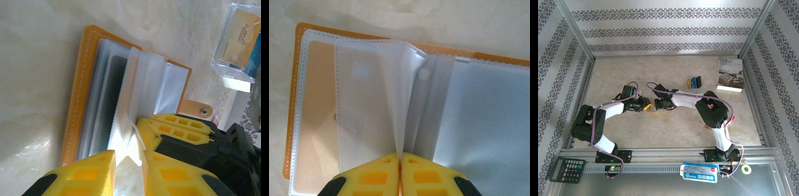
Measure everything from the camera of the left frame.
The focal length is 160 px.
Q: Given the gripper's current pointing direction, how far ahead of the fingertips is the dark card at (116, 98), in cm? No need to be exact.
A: 5 centimeters.
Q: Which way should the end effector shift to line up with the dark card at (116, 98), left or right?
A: Left.
